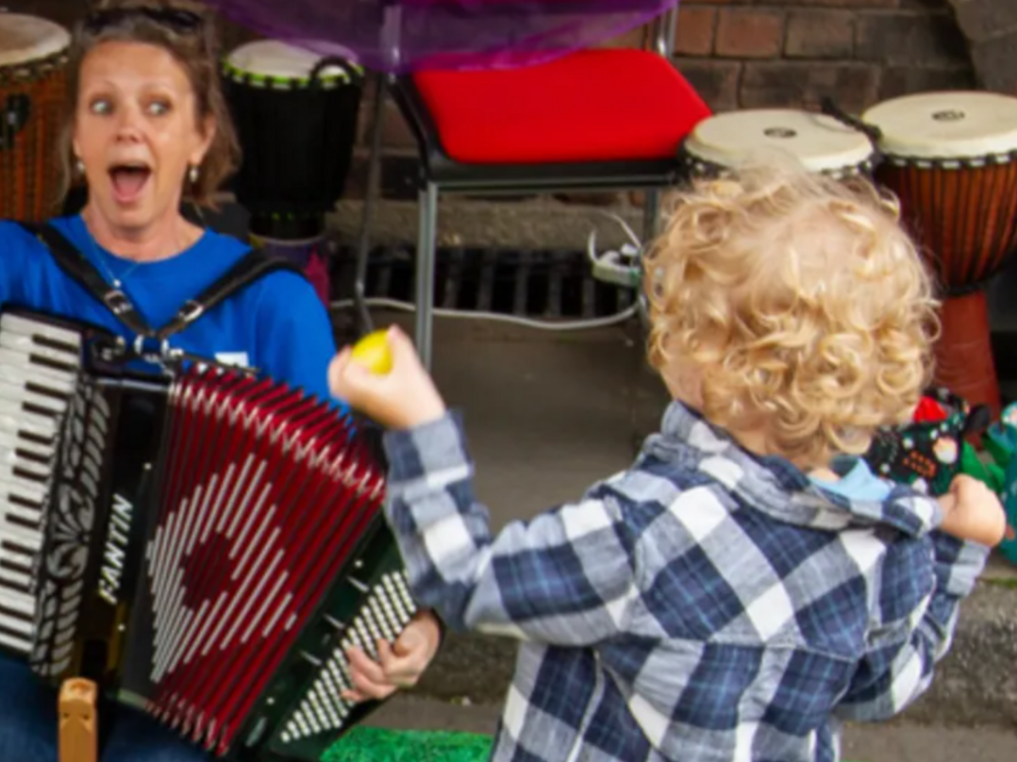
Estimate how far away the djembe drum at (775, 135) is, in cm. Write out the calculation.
Endpoints: (682, 142), (873, 143)
Physical span ≈ 30.6 cm
Apparent span = sqrt((873 - 682)^2 + (143 - 142)^2) = 191 px
Focal length ≈ 2060 px
Distance = focal length * physical span / apparent span = 2060 * 30.6 / 191 = 330.0 cm
